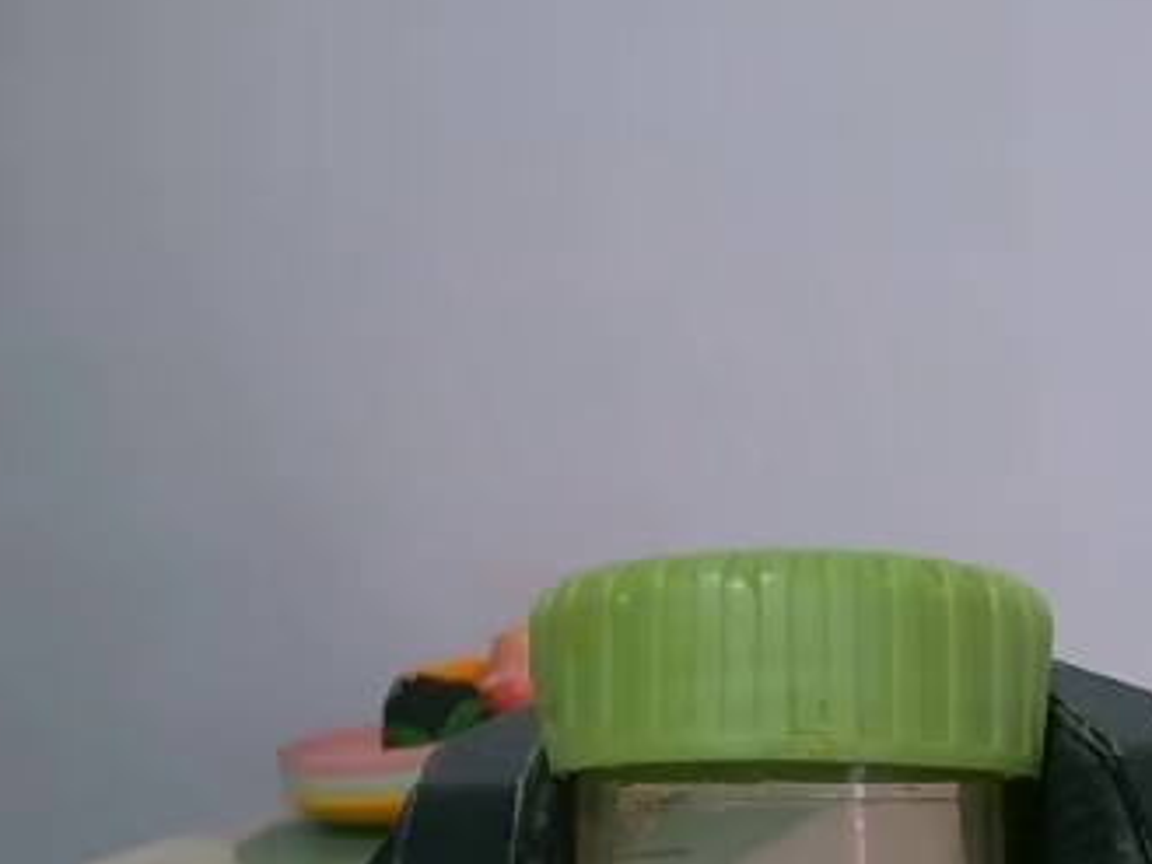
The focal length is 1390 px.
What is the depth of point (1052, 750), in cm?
8.5
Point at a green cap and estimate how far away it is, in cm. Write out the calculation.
Location: (845, 659)
Endpoints: (533, 661), (1048, 661)
Apparent span = 1048 - 533 = 515 px
Actual span ~ 3.1 cm
Distance = focal length * actual span / apparent span = 1390 * 3.1 / 515 = 8.4 cm
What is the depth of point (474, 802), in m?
0.079
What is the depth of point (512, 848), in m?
0.075
